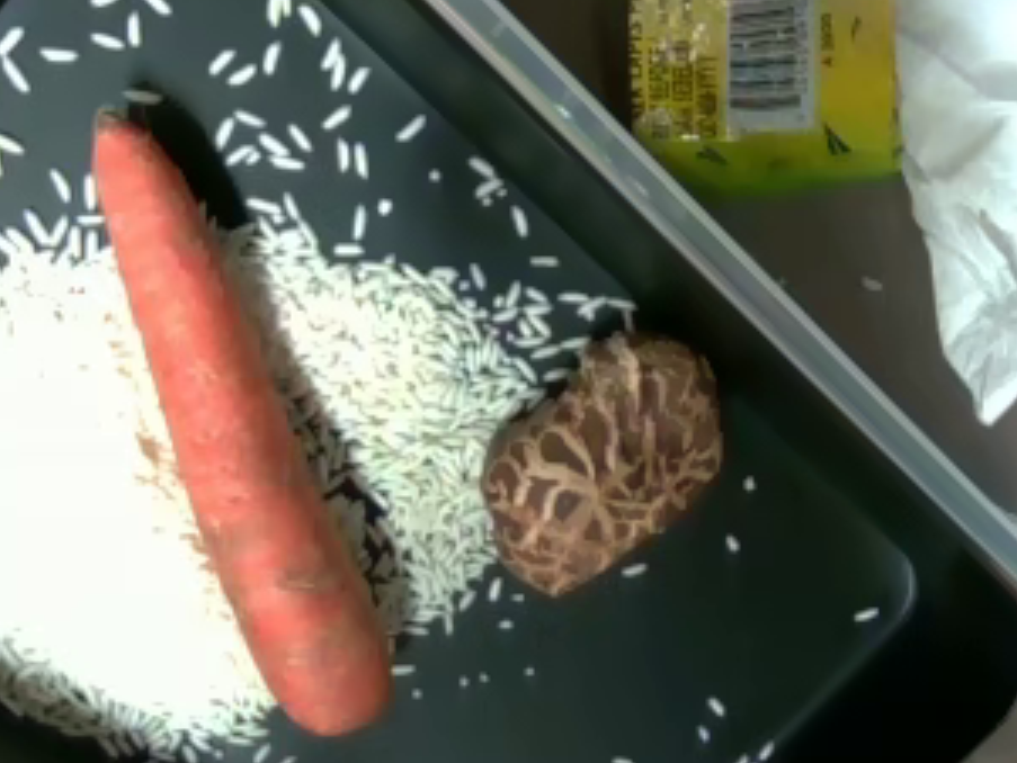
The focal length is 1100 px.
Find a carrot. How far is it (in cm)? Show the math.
Position in the image: (238, 447)
Endpoints: (99, 126), (353, 726)
Span in pixels = √((353 − 99)² + (726 − 126)²) = 652 px
Real span ≈ 13.2 cm
Depth = focal length × real span / span in pixels = 1100 × 13.2 / 652 = 22.3 cm
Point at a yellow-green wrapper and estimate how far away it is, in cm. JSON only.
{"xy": [755, 45], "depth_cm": 21.1}
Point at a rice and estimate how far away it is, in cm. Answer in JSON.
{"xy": [32, 470], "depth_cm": 23.9}
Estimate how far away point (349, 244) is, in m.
0.234
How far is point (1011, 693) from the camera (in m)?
0.258
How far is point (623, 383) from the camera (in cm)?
23.8
